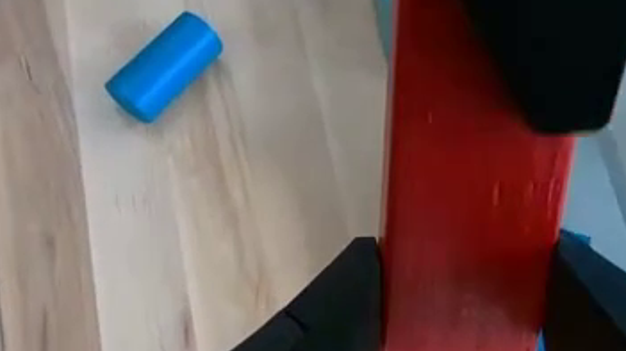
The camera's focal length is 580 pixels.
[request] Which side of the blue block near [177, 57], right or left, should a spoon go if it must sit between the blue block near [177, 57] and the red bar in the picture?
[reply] right
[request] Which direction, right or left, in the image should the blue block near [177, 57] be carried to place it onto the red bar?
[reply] right
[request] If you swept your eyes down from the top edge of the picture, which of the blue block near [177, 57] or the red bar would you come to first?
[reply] the blue block
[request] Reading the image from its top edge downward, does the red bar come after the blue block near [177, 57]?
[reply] yes
